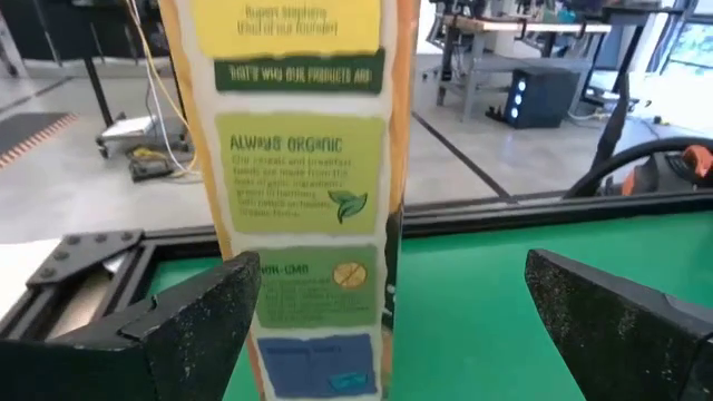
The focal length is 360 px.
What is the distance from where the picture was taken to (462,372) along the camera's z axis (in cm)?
23.2

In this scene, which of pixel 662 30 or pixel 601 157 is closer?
pixel 601 157

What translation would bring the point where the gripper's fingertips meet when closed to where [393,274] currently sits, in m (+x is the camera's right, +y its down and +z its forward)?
(0.003, 0.008, 0.029)

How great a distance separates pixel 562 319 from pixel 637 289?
1.9 centimetres

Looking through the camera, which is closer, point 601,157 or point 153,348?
point 153,348

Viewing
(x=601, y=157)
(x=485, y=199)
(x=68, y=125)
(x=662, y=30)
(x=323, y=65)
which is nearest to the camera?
(x=323, y=65)

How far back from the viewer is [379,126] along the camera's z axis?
0.11 metres

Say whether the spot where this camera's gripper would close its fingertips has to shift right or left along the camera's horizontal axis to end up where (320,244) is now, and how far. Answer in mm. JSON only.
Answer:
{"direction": "left", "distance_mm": 24}

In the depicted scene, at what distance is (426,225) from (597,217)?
0.652 feet

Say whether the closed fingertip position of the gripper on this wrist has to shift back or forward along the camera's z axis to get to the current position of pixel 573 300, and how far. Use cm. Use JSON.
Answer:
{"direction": "back", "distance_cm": 2.4}

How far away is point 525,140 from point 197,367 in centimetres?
329.5

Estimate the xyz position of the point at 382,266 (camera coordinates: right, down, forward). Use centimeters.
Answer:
(0.9, 2.4, 13.6)

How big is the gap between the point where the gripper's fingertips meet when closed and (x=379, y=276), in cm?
3.0

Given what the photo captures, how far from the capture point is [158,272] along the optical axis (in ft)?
0.99

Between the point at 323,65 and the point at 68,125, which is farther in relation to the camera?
the point at 68,125

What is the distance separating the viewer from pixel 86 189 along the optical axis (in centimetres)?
216.7

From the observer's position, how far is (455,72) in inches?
149.22

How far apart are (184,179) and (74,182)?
0.68 metres

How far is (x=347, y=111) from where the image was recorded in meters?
0.11

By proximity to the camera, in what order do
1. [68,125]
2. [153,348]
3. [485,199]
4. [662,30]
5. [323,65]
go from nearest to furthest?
[153,348], [323,65], [485,199], [68,125], [662,30]

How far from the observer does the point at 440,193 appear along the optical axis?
7.195ft

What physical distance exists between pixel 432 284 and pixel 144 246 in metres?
0.25

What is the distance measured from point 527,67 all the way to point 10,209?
3855 millimetres

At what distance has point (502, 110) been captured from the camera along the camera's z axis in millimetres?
3538

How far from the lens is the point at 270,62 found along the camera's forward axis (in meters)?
0.10

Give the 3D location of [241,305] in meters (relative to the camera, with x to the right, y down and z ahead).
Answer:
(-0.031, 0.026, 0.093)

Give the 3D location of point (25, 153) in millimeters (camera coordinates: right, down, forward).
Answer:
(-2405, -365, 2559)
